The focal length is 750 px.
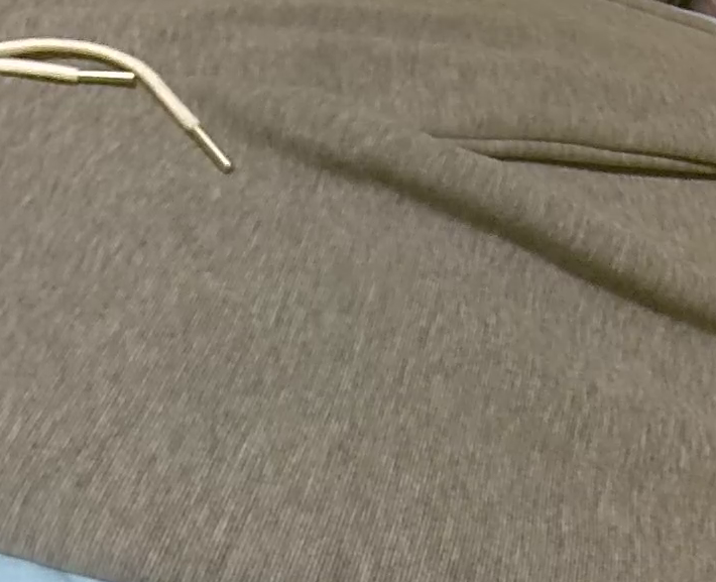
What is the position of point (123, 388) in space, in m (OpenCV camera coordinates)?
(-0.064, 0.026, 0.202)

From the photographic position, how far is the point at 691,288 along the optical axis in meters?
0.25

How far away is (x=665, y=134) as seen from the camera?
31.5 cm

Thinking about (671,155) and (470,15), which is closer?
(671,155)

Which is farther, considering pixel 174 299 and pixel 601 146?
pixel 601 146

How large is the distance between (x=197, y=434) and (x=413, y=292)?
3.37 inches

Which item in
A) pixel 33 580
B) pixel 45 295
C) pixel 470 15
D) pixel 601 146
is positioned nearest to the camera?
pixel 33 580

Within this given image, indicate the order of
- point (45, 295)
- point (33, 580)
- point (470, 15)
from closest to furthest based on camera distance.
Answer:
point (33, 580), point (45, 295), point (470, 15)

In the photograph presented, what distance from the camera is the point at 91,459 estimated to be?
0.19 meters

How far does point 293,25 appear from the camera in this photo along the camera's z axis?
0.35 metres

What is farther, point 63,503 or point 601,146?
point 601,146

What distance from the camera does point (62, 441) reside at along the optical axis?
0.19 m

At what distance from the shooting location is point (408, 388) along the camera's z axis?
0.22 metres

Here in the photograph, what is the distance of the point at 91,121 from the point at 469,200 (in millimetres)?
141

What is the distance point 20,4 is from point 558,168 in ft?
0.82

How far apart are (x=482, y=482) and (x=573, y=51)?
0.23 metres

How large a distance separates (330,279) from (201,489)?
0.08 m

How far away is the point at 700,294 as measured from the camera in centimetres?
25.2

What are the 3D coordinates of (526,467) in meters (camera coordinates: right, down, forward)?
(0.049, 0.049, 0.210)

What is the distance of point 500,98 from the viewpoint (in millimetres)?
316

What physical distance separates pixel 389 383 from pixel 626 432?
0.08 meters

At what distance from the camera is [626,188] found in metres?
0.29

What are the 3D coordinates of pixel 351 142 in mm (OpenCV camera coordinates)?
(-2, -54, 274)
